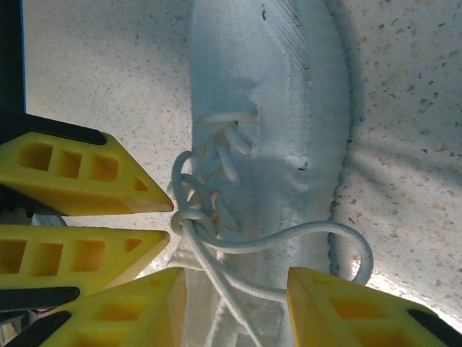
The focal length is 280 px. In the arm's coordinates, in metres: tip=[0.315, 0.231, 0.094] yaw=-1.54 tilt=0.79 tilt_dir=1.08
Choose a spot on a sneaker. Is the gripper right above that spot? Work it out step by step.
Sneaker: at (270, 87)
Spot straight below the gripper: (314, 238)
Error right in the image ≈ -0.021 m
Error up in the image ≈ 0.074 m
Image right, in the arm's axes = (cos(yaw), sin(yaw)) = (cos(-1.54), sin(-1.54)) = (0.031, -1.000)
Image up, in the arm's axes = (-sin(yaw), cos(yaw)) = (1.000, 0.031)
Move = error right · image right + error up · image up = -0.021 · (0.031, -1.000) + 0.074 · (1.000, 0.031) = (0.073, 0.023) m
Target = tip + move = (0.315, 0.231) + (0.073, 0.023) = (0.388, 0.254) m
Length of the move = √(0.073² + 0.023²) = 0.077 m
Lined up (within 0.02 m)? 0.077 ≥ 0.02, so no
